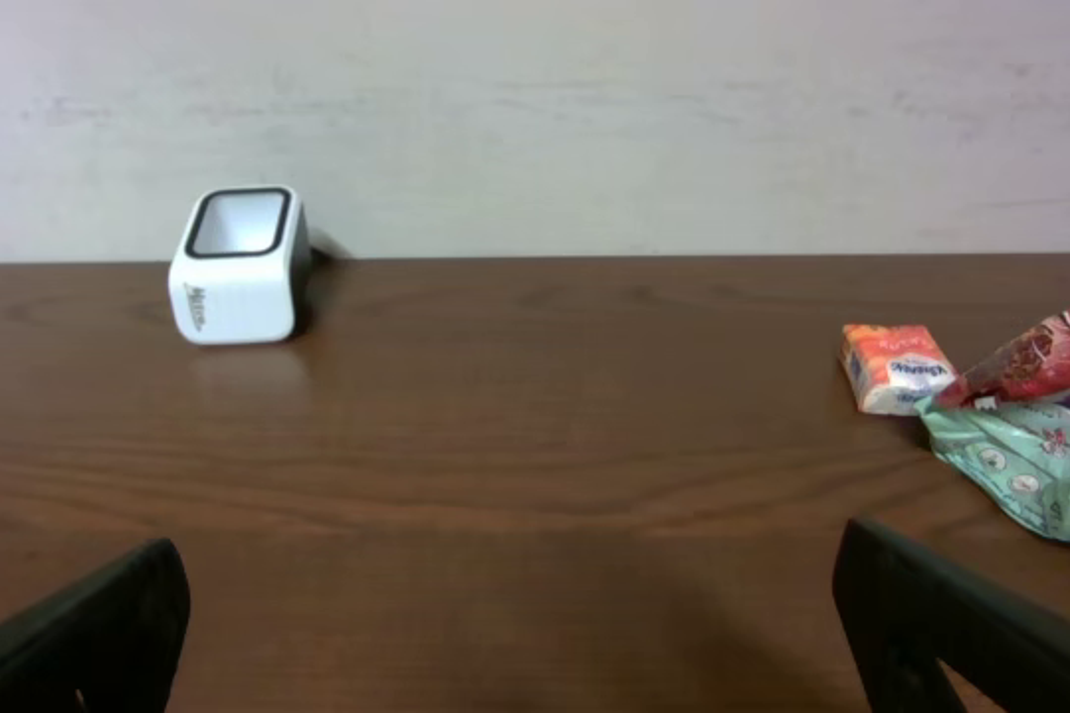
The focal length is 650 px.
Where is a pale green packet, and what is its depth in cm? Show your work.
Pixel: (1051, 464)
Edge pixels: (1017, 519), (1046, 403)
Size in the image = √((1046 − 1017)² + (519 − 403)²) = 120 px
Physical size ≈ 6.1 cm
Depth = focal length × physical size / size in the image = 650 × 6.1 / 120 = 33.0 cm
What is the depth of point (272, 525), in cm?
33.1
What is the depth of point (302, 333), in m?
0.502
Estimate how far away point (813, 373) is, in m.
0.438
